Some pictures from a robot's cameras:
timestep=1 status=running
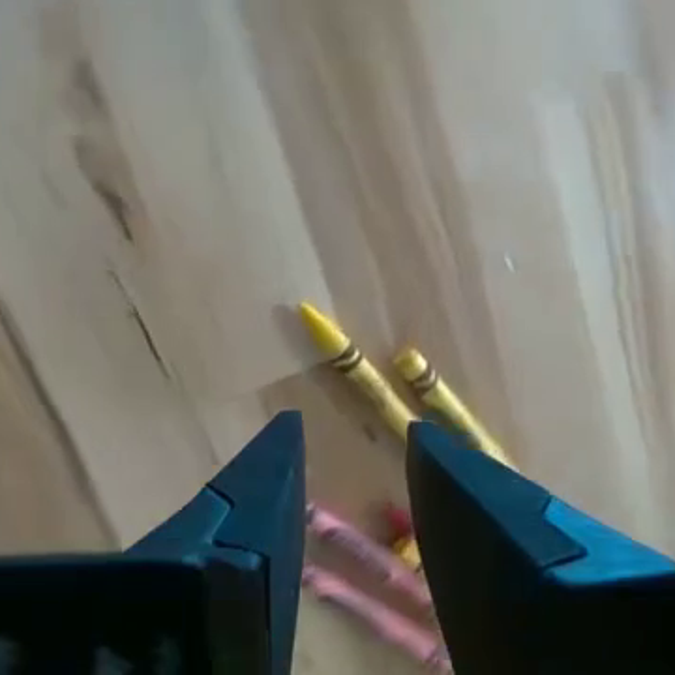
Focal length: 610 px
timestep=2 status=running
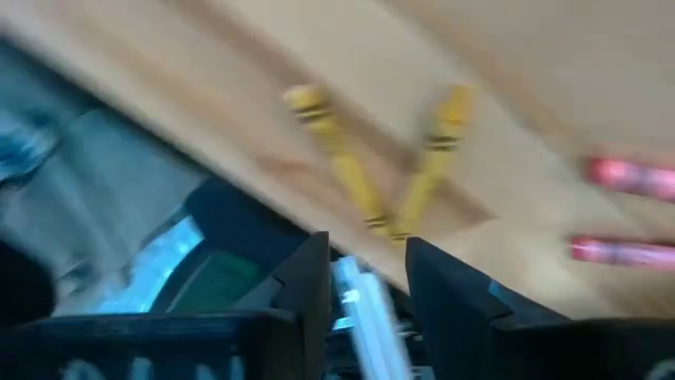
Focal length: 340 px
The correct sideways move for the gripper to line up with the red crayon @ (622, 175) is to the right.
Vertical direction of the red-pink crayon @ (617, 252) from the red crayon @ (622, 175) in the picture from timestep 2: down
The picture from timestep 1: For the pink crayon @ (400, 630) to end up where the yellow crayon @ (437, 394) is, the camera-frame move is 1 cm right, 8 cm up and 1 cm back.
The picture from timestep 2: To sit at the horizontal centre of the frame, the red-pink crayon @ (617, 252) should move left.
